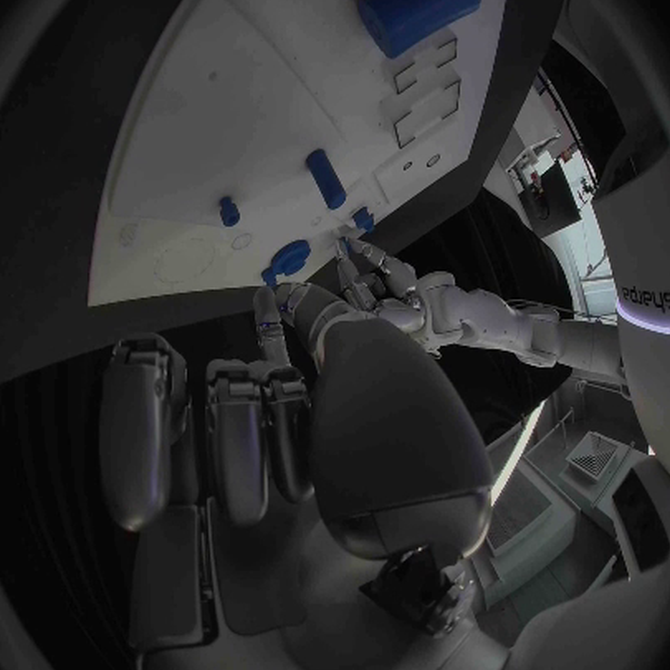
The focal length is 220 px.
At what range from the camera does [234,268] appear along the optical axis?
250 millimetres

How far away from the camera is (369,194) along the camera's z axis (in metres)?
0.273

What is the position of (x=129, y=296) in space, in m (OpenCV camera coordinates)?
(-0.200, -0.031, 0.160)

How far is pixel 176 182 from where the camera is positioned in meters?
0.100

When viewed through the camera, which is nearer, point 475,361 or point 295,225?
point 295,225

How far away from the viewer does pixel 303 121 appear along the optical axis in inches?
4.66

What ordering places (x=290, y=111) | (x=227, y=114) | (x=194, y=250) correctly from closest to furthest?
(x=227, y=114) < (x=290, y=111) < (x=194, y=250)

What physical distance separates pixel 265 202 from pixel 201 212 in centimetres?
5.8

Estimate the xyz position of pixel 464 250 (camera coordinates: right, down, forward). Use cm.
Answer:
(80.2, -41.7, 122.5)

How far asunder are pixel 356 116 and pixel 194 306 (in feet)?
0.872

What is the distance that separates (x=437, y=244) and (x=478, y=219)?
365 mm

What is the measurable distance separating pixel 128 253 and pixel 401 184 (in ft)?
1.071

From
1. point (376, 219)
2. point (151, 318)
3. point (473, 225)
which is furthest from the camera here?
point (473, 225)

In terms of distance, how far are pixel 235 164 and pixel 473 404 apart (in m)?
1.502

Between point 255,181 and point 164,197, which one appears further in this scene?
point 255,181

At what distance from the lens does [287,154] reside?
5.38 inches

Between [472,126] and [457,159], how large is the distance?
0.075 m

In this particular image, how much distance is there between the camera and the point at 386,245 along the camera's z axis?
58.4 cm

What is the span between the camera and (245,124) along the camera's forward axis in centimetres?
9.8

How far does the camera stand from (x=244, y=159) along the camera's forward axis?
4.70 inches

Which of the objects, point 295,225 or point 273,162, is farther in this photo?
point 295,225

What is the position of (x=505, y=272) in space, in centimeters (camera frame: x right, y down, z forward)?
(113.4, -33.3, 122.3)

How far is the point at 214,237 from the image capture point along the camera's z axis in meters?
0.180
